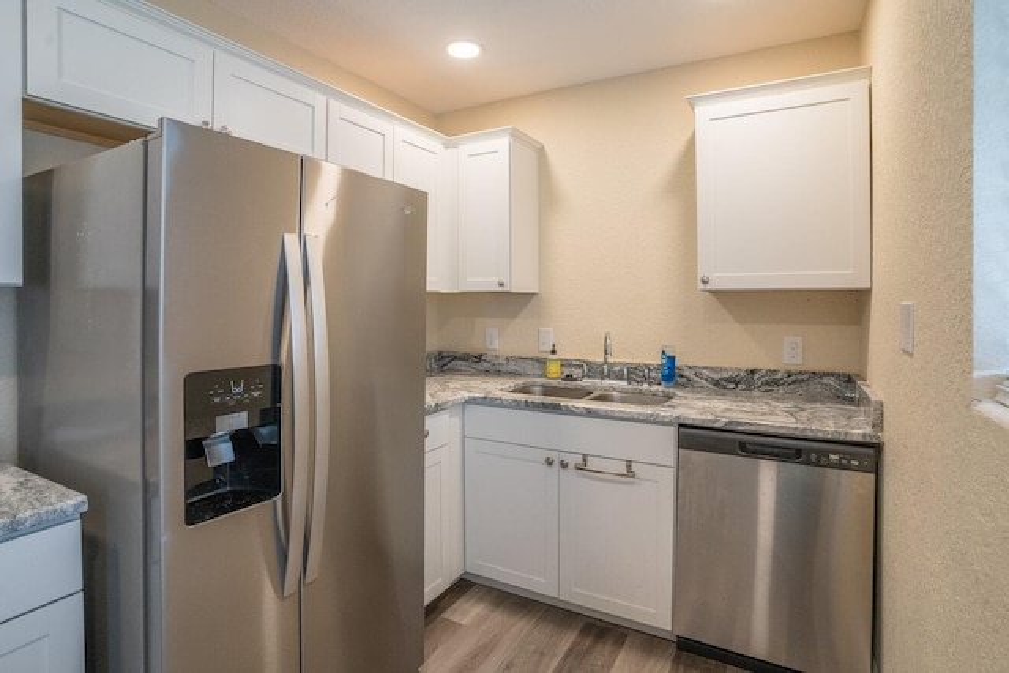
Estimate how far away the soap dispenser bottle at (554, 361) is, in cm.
284.0
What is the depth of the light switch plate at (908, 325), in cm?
129.5
